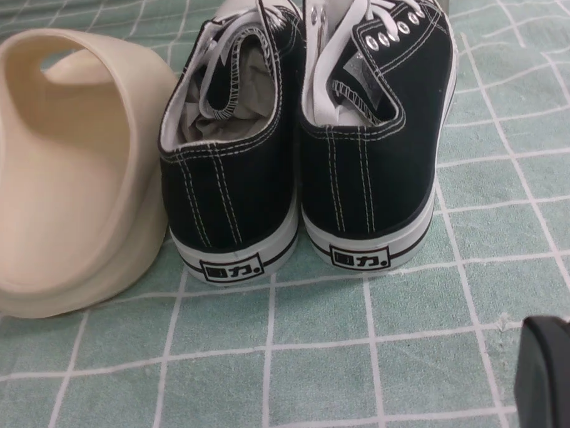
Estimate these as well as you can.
more remote of the point at 365,188 and the point at 111,91:
the point at 111,91
distance from camera to the cloth at 549,242:
288 millimeters
the cloth at 549,242 to the point at 564,171 dist:
60 millimeters
camera depth of the point at 34,19:
644 millimeters
more distant: the point at 564,171 or the point at 341,220:
the point at 564,171
Distance (the point at 75,99, the point at 515,343):
348 millimeters
